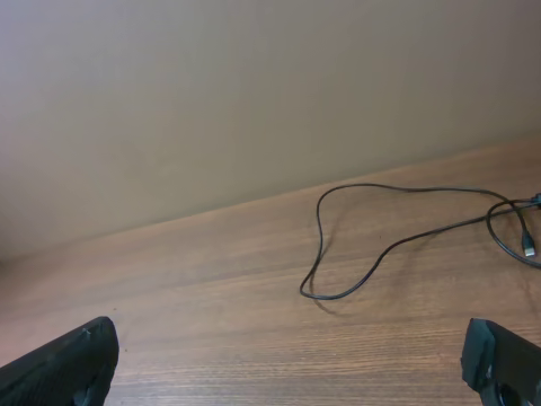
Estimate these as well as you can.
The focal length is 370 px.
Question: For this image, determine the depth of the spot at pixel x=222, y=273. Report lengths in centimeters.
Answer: 51.0 cm

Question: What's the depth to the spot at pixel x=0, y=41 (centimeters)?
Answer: 68.6 cm

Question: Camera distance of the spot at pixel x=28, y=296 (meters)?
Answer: 0.701 m

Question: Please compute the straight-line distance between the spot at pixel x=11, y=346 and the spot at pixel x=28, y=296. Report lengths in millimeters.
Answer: 167 mm

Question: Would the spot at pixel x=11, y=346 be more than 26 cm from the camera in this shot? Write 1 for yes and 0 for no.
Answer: 1

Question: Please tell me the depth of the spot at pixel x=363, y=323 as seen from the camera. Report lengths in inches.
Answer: 13.2 in

